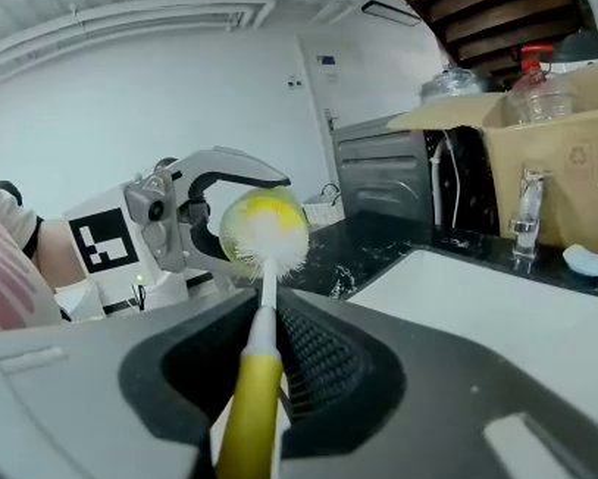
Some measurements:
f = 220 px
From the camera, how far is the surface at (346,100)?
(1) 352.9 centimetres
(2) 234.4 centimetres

(2)

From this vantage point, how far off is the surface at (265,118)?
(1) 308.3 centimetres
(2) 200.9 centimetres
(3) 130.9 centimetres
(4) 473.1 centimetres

(2)

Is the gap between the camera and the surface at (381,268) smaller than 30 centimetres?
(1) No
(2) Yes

(1)

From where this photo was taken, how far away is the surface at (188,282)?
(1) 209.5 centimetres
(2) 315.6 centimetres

(1)

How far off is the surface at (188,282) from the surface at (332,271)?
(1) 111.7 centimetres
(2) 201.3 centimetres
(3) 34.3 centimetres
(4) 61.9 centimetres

(2)

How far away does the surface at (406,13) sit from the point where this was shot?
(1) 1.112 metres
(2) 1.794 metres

(2)

